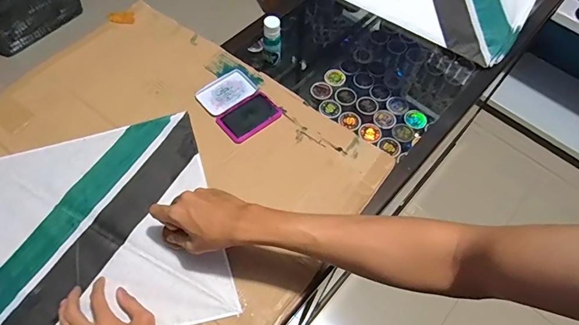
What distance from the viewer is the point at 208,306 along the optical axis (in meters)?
0.534

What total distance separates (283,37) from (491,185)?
1.671 metres

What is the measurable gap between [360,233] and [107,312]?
0.330 meters

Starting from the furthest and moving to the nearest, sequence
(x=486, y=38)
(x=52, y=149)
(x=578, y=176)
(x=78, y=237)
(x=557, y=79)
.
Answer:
(x=557, y=79), (x=578, y=176), (x=486, y=38), (x=52, y=149), (x=78, y=237)

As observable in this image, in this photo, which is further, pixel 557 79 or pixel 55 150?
pixel 557 79

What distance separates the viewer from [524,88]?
1866mm

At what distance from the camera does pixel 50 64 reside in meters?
0.731

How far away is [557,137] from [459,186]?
2.280 feet

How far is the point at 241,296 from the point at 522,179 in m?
1.915

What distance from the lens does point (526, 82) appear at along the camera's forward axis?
6.177 ft

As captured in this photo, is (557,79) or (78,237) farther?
(557,79)

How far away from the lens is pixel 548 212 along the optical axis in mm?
2070

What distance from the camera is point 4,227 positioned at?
1.897ft

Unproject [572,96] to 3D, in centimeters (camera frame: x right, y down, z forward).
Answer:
(134.8, -31.7, 187.0)

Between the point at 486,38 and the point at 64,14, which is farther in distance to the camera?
the point at 64,14

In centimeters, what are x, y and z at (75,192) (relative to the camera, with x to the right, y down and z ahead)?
(-32.9, 4.6, 60.4)

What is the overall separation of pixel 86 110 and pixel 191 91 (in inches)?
7.18

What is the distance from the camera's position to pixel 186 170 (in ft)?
2.061

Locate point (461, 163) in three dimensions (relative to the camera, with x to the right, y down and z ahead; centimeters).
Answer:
(98.0, 0.8, 224.4)

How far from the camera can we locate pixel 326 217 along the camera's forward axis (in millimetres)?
454

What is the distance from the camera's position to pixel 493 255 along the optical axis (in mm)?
344

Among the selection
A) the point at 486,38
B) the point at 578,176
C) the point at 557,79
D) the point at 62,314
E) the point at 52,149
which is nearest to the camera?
the point at 62,314

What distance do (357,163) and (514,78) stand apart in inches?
62.81
